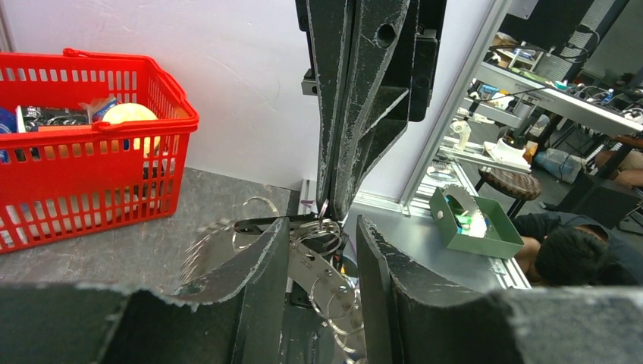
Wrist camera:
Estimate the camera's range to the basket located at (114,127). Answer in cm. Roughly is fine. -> About 48 centimeters
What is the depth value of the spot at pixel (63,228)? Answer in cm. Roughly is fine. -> About 55 centimeters
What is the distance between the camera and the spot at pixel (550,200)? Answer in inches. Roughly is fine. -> About 121 inches
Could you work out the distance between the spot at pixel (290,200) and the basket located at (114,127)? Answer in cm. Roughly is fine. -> About 44 centimeters
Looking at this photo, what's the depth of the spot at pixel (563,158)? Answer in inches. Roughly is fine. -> About 141 inches
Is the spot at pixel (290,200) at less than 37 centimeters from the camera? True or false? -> False
